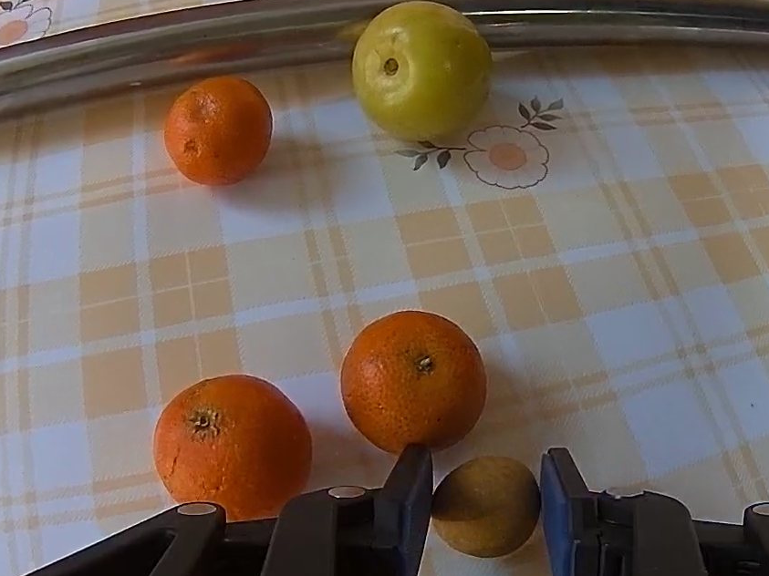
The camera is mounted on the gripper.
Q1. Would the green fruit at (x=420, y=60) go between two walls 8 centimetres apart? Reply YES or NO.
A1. YES

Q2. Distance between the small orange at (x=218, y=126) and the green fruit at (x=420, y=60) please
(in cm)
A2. 6.6 centimetres

